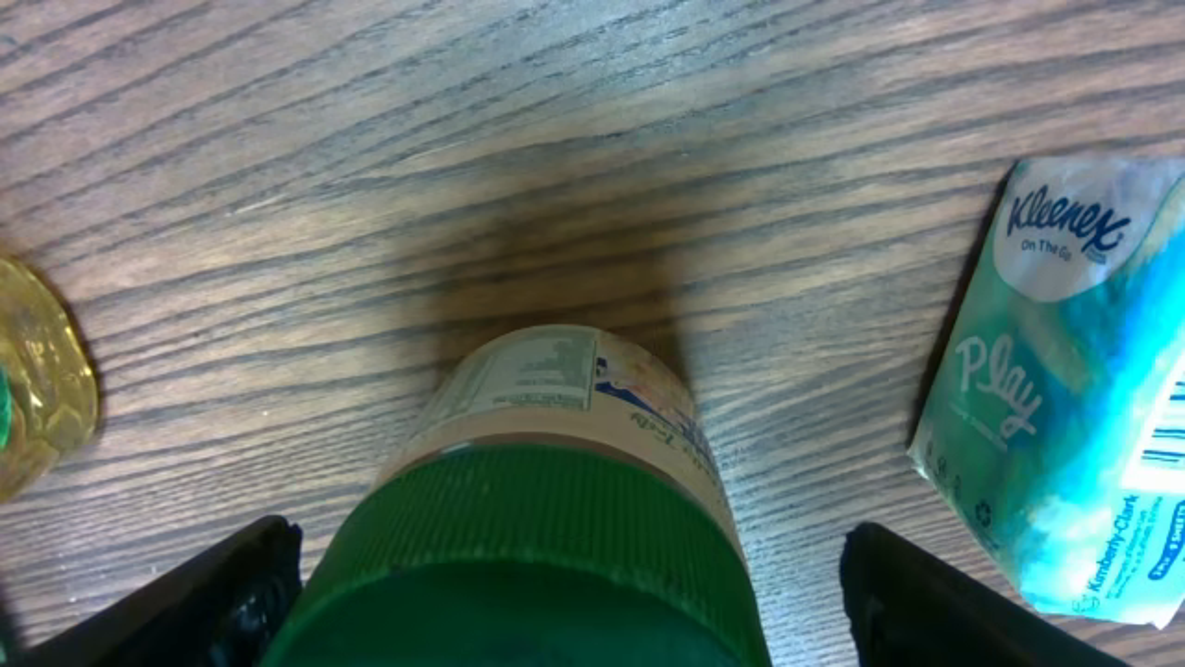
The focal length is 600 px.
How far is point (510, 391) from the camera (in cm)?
9.8
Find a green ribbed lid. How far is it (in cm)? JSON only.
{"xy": [524, 556], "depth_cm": 6.1}
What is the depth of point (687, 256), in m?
0.14
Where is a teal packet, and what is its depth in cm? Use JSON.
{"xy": [1047, 451], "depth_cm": 10.3}
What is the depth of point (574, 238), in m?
0.14
